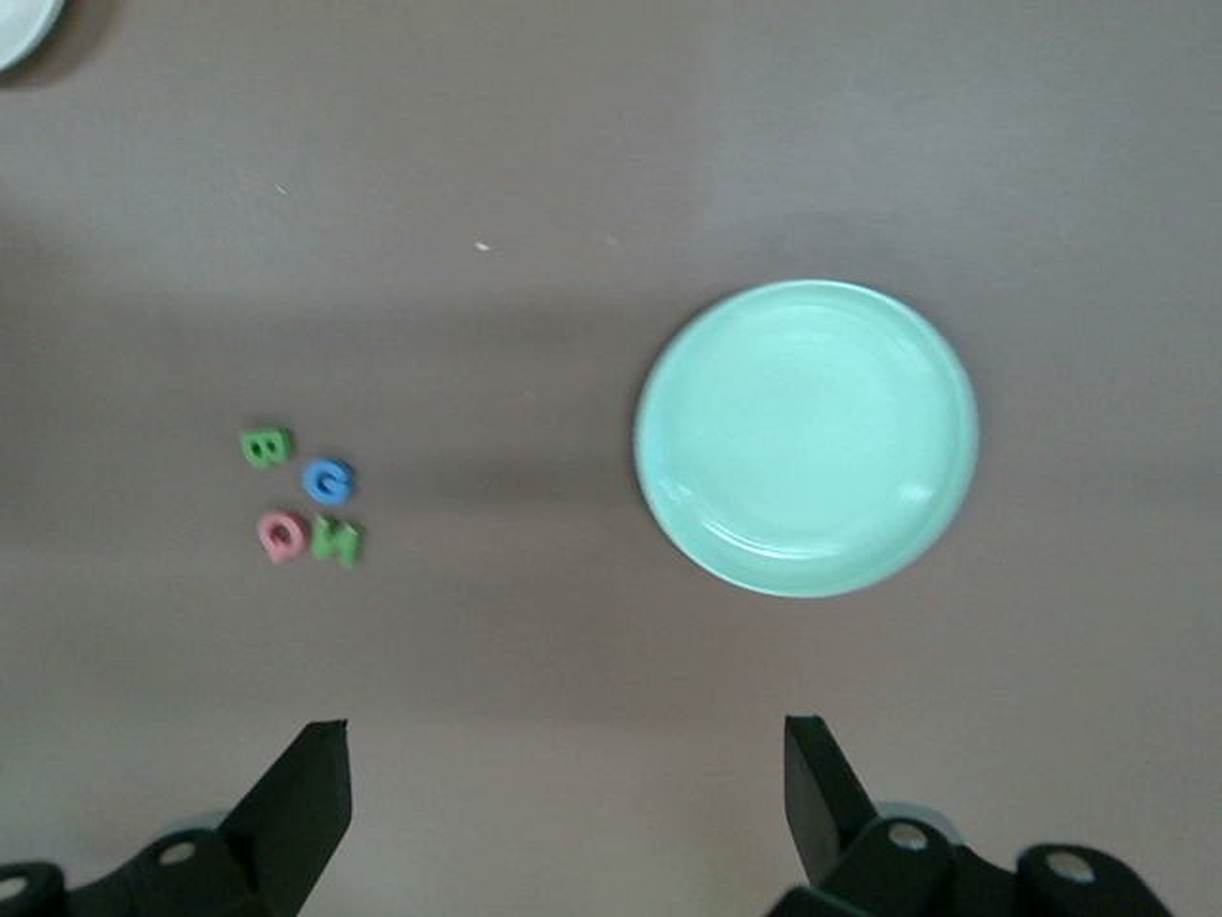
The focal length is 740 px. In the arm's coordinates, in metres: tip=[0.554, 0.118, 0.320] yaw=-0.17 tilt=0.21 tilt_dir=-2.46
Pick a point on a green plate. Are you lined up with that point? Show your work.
Green plate: at (808, 411)
Spot straight below the gripper: (660, 424)
Offset right in the image ≈ 0.091 m
Offset up in the image ≈ 0.008 m
Image right, in the arm's axes = (cos(yaw), sin(yaw)) = (cos(-0.17), sin(-0.17)) = (0.986, -0.169)
Image up, in the arm's axes = (-sin(yaw), cos(yaw)) = (0.169, 0.986)
Move = offset right * image right + offset up * image up = 0.091 * (0.986, -0.169) + 0.008 * (0.169, 0.986) = (0.091, -0.007) m
Target = tip + move = (0.554, 0.118) + (0.091, -0.007) = (0.645, 0.111) m
Length of the move = sqrt(0.091^2 + (-0.007)^2) = 0.091 m
Lined up (within 0.02 m)? 0.091 >= 0.02, so no
